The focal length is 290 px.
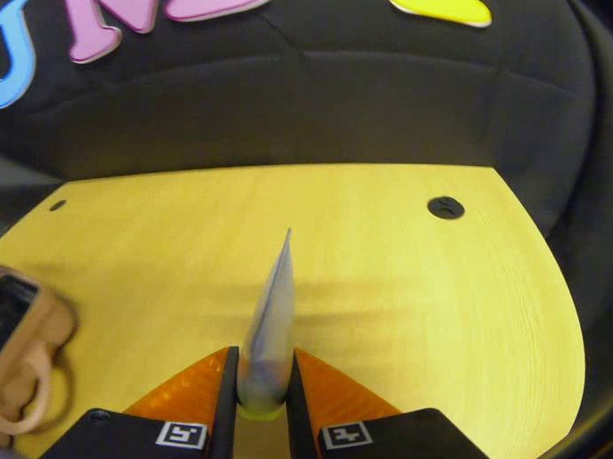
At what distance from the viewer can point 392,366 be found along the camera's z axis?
0.710 feet

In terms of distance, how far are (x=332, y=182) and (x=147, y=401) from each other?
438mm

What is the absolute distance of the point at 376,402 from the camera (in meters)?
0.09

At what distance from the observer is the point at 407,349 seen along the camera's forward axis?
0.749ft

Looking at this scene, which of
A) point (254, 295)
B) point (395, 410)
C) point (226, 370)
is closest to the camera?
point (395, 410)

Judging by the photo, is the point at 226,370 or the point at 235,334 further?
the point at 235,334

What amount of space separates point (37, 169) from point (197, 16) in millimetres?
694

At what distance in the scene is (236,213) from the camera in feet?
1.40

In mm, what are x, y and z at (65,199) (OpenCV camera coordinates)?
(-634, -94, 553)

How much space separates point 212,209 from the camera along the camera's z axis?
44.5 centimetres

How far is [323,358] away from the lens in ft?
0.75

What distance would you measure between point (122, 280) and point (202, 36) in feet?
1.37

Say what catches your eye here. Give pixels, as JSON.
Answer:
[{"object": "small skincare tube", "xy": [273, 318]}]

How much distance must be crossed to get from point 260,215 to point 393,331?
10.46 inches

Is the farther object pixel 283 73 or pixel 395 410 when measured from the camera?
pixel 283 73

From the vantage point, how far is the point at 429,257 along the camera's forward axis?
318 mm

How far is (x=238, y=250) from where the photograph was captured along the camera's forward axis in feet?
1.18

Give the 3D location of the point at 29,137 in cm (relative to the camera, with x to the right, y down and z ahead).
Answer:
(-67.0, -26.9, 41.4)
